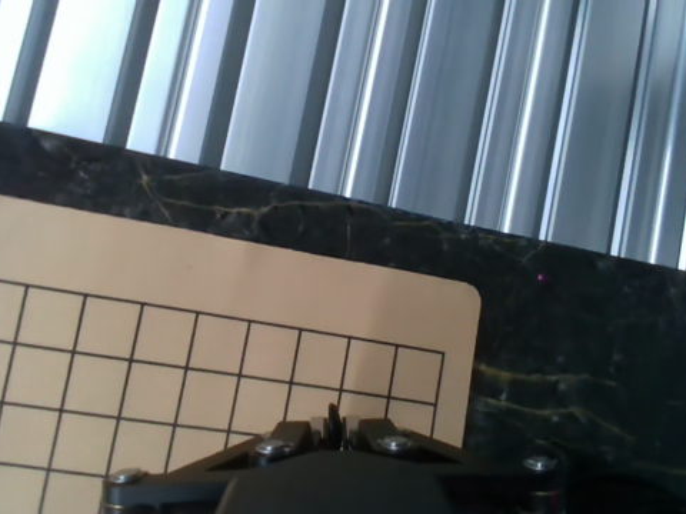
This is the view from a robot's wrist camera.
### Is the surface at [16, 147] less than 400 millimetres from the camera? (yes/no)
yes

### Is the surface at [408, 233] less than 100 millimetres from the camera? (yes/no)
no

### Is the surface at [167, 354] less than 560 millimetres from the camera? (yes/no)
yes

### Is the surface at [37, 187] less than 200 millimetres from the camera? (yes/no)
no

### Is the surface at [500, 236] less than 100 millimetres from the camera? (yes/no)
no

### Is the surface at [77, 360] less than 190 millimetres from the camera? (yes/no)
no

